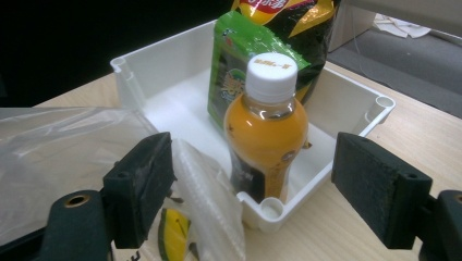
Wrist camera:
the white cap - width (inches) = 1.1
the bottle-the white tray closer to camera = bottle
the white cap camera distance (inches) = 5.3
